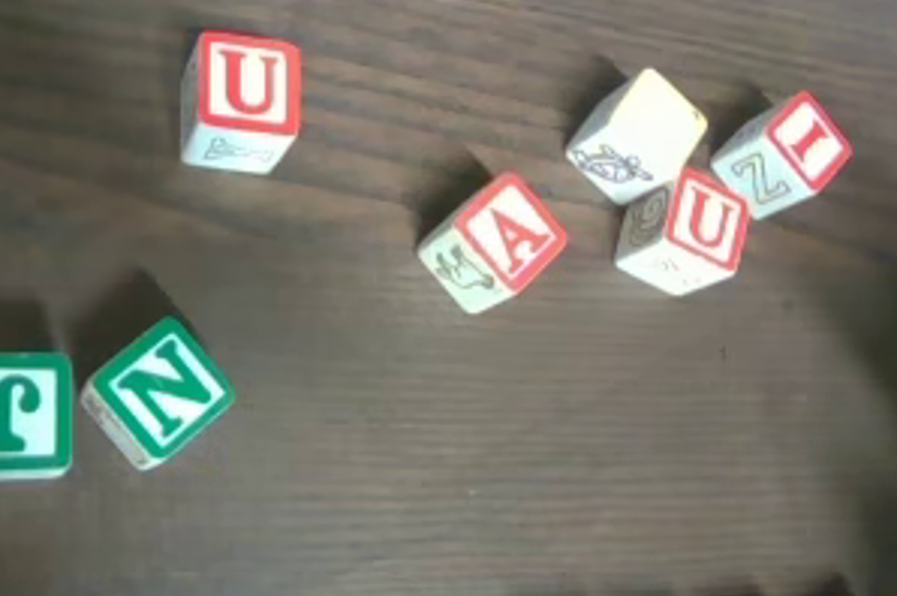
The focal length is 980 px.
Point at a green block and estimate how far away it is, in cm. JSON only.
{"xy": [7, 389], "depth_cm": 24.9}
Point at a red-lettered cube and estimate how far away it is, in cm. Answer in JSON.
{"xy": [242, 91], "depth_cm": 28.6}
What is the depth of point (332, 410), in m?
0.308
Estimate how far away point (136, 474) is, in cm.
28.5
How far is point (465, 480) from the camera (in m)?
0.318
